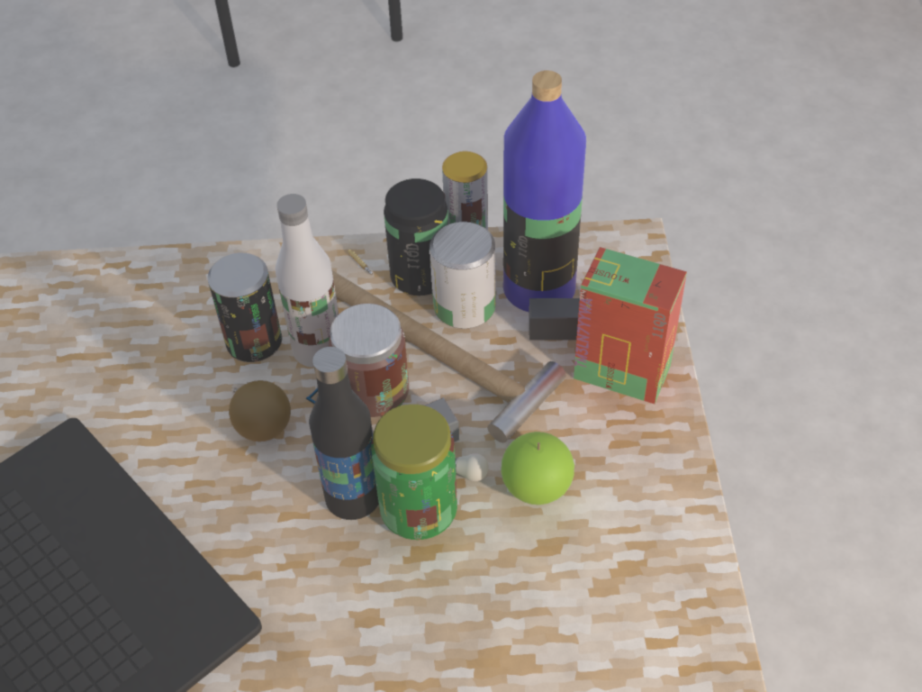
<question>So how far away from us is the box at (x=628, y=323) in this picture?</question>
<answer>about 1.26 meters</answer>
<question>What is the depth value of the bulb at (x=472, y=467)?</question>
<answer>about 1.27 meters</answer>
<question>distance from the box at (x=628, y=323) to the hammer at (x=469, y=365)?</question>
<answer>about 0.20 meters</answer>
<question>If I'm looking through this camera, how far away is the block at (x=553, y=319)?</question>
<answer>about 1.38 meters</answer>
